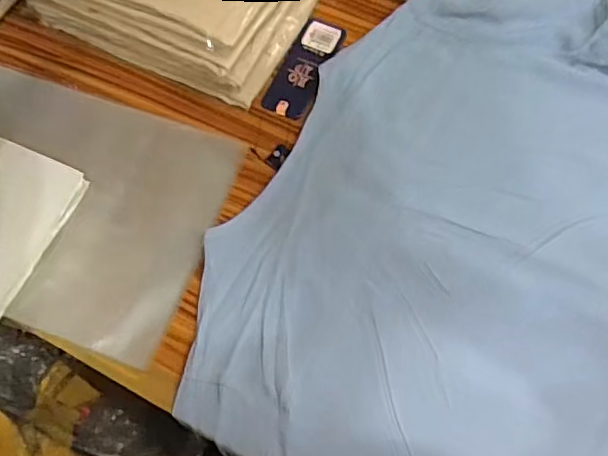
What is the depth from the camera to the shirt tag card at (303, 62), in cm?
57.8
